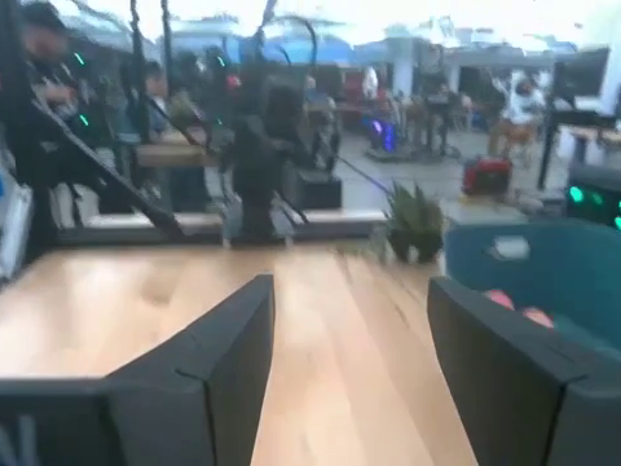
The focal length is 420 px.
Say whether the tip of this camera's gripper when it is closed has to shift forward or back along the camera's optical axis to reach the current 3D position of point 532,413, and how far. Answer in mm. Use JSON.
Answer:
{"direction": "back", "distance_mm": 41}

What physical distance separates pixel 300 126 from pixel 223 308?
524 mm

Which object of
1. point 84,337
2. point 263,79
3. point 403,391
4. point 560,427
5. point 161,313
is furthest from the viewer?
point 263,79

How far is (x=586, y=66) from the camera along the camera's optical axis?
3.554 metres

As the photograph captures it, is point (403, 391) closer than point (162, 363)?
No

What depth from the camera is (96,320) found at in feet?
1.602

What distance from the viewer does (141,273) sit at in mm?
614

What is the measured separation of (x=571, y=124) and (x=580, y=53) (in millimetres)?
608

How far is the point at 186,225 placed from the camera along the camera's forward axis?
0.746 meters

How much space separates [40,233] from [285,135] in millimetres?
446

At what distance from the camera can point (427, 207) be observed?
63.3 centimetres

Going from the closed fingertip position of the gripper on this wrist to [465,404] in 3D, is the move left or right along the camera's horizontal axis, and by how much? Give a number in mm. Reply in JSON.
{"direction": "right", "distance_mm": 24}

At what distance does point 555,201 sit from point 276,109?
3690 millimetres

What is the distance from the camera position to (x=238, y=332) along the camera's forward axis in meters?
0.074

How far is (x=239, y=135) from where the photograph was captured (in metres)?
0.555

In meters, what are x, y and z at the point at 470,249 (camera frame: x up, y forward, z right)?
(-0.018, 0.473, 0.179)

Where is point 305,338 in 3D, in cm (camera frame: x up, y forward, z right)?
(-11.5, 46.1, -0.5)

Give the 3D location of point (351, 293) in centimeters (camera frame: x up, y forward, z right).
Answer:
(-8.1, 56.5, 5.4)

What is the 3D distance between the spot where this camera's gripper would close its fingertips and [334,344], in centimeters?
35.6

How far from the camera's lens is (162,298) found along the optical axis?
0.544 meters

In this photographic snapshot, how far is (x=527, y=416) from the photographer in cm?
6.9

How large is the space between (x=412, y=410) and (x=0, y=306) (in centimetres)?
50.2

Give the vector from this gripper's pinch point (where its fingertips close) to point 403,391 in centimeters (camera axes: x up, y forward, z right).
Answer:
(-12.5, 27.1, 7.4)

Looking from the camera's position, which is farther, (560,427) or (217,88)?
(217,88)

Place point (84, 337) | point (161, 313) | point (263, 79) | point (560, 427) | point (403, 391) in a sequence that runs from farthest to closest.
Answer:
1. point (263, 79)
2. point (161, 313)
3. point (84, 337)
4. point (403, 391)
5. point (560, 427)

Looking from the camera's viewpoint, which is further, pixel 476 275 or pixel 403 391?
pixel 476 275

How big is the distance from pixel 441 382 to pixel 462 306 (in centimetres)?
34.0
